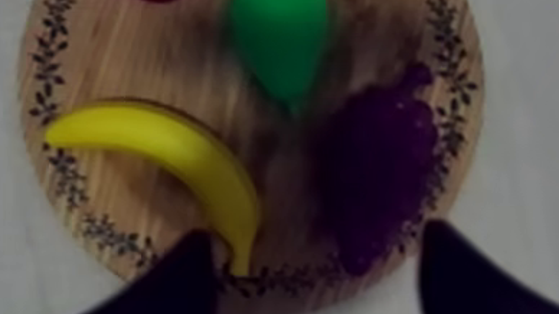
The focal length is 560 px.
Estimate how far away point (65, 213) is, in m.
0.317
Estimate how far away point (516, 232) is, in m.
0.377
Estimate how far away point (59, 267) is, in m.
0.318
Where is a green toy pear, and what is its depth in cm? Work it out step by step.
Position in the image: (278, 25)
Endpoints: (227, 9), (325, 55)
Size in the image = √((325 - 227)² + (55 - 9)²) = 108 px
Actual size ≈ 6.4 cm
Depth = focal length × actual size / size in the image = 560 × 6.4 / 108 = 33.2 cm
